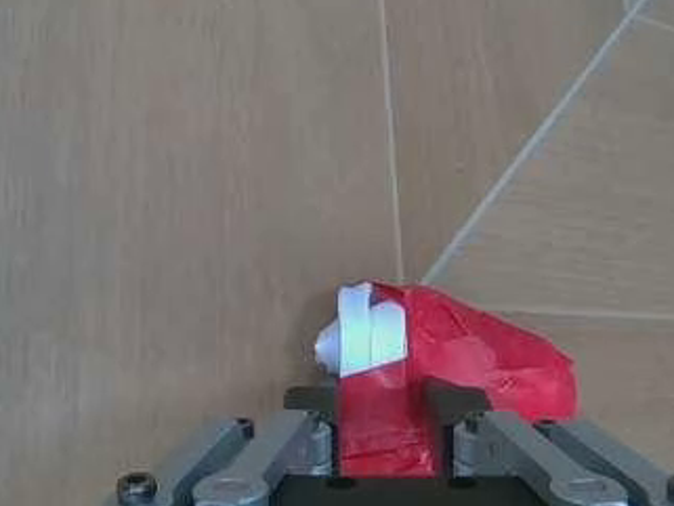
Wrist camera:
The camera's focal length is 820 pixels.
I'd like the distance from the camera to the surface at 61,441. Answer in inches. Leave out the unit.
8.0
Is the surface at 540,72 located more distant from the camera compared to the surface at 196,263?
Yep.
Estimate the distance between the camera and the surface at 49,177. Answer in inches. Leave out the unit.
8.3
Determine whether the surface at 261,376 is positioned at a distance of less than 7 inches from the camera.
Nope.
Along the viewing direction, how far away is the surface at 91,389? Answer in inches. Leave out the unit.
8.2
